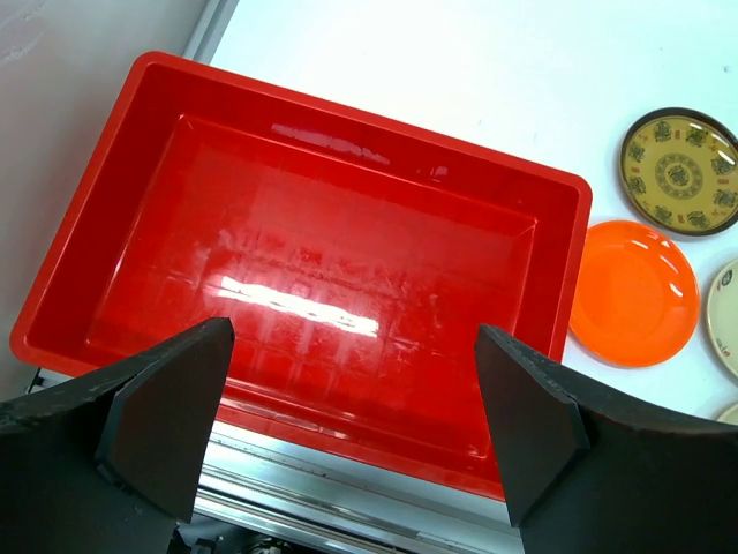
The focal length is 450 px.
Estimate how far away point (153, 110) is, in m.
0.428
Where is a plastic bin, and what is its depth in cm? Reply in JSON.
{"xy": [347, 255], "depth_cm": 45.2}
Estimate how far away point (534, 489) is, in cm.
9.5
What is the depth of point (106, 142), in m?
0.386
